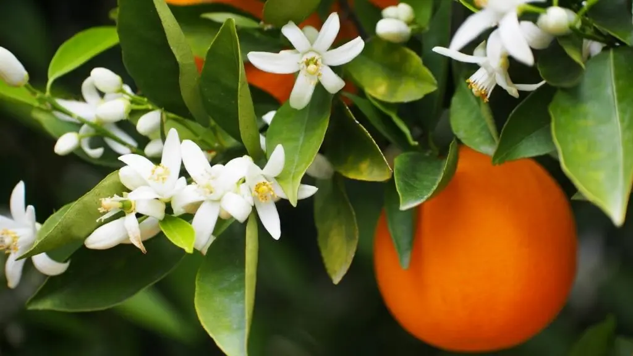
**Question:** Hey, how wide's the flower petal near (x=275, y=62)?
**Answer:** 0.7 centimeters

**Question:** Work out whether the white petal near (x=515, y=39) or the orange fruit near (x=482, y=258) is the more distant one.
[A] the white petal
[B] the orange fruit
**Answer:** [B] the orange fruit

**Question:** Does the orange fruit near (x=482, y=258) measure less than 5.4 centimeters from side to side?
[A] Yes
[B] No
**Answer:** [B] No

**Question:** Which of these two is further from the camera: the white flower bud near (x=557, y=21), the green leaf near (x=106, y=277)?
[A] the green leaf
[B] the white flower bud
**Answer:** [A] the green leaf

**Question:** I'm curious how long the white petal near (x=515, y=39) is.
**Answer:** 1.6 centimeters

